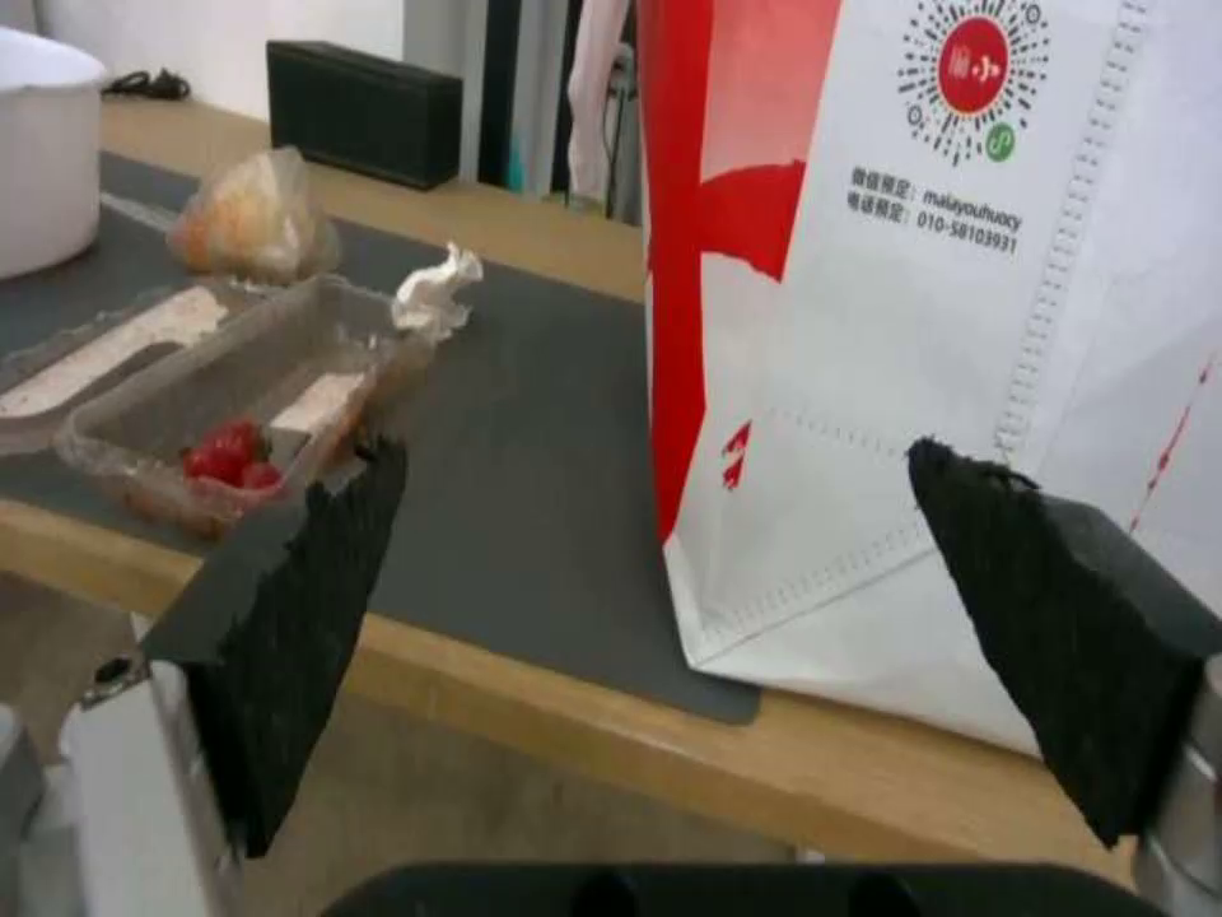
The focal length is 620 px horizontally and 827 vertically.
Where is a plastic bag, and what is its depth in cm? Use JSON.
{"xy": [252, 224], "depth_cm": 45.1}
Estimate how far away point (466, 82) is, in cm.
101.5
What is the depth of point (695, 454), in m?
0.263
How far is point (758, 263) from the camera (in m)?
0.234
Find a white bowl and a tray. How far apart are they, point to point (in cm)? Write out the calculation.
White bowl: pixel (36, 103), depth ≈ 37.9 cm
Tray: pixel (299, 364), depth ≈ 39.7 cm
Difference in the image plane ≈ 19.4 cm
Depth difference = 39.7 − 37.9 = 1.8 cm
Straight-line distance = √(difference in the image plane² + depth difference²) = √(19.4² + 1.8²) = 19.5 cm
